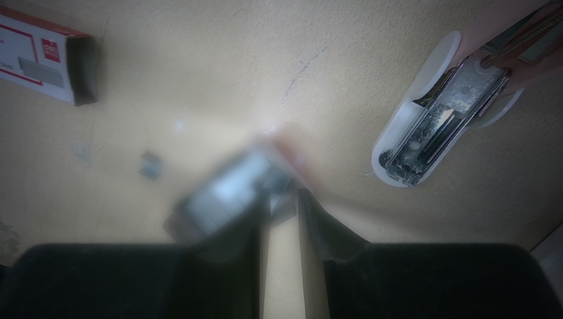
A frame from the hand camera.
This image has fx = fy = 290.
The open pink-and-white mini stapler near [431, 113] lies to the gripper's right.
